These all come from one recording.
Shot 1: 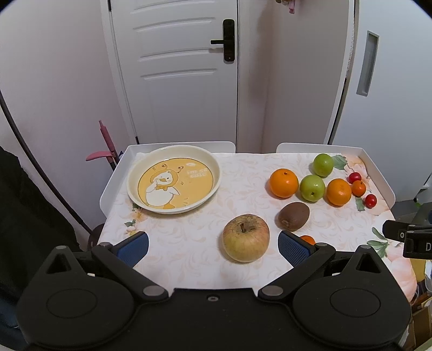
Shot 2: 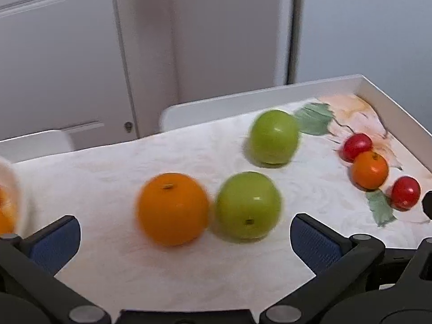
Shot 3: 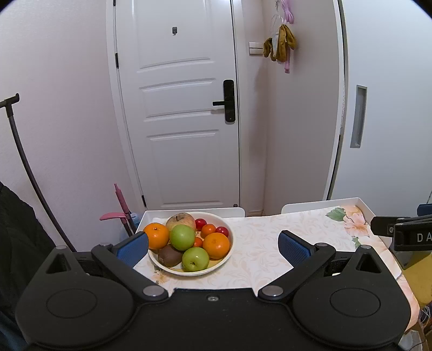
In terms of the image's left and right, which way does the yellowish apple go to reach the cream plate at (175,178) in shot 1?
left

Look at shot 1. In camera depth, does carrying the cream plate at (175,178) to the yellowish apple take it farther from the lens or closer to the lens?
closer

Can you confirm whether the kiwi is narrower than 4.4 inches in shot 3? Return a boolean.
True

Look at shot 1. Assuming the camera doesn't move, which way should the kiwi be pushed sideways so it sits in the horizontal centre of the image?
left

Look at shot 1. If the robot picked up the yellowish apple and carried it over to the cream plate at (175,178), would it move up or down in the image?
up

